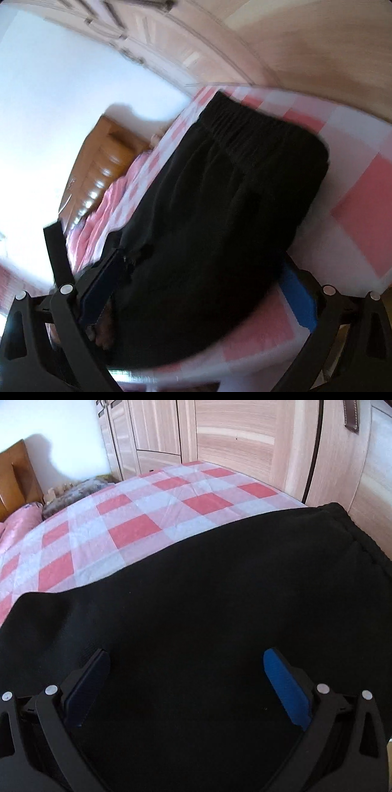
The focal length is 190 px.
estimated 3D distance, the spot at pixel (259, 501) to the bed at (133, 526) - 0.189 m
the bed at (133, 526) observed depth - 0.215 m
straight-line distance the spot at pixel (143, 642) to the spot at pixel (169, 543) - 0.120 m
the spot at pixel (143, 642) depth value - 0.107 m
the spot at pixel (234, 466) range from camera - 0.346 m
